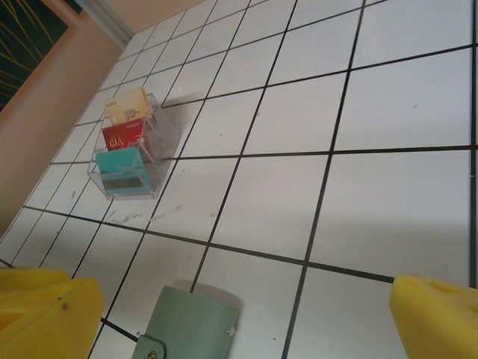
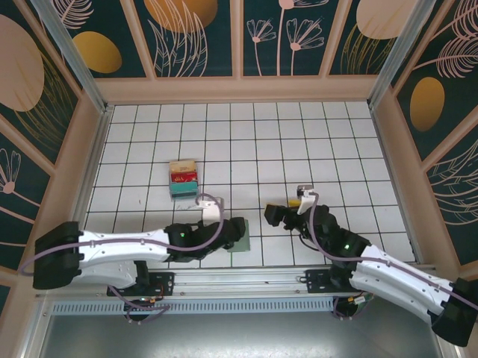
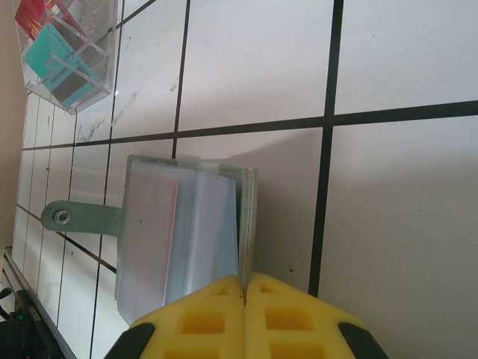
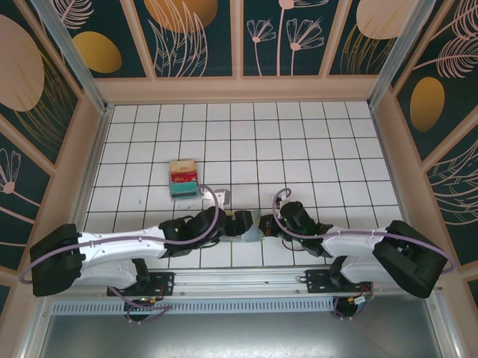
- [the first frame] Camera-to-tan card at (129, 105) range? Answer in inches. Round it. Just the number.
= 15
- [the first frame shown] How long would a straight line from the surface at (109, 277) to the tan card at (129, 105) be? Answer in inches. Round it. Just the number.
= 9
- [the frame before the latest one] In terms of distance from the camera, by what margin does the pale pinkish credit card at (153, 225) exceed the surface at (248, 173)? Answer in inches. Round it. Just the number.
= 1
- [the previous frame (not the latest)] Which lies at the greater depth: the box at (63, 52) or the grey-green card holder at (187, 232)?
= box
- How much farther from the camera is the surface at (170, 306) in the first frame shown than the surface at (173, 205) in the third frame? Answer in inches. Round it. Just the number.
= 4
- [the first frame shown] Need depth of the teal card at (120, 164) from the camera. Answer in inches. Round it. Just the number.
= 14
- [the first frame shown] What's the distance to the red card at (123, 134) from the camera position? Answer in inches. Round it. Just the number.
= 15
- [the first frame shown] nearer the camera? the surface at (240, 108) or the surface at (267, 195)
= surface at (267, 195)
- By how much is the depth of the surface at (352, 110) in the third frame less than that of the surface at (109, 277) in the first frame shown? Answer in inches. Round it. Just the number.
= 9
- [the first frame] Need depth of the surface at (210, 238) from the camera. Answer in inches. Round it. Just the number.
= 11
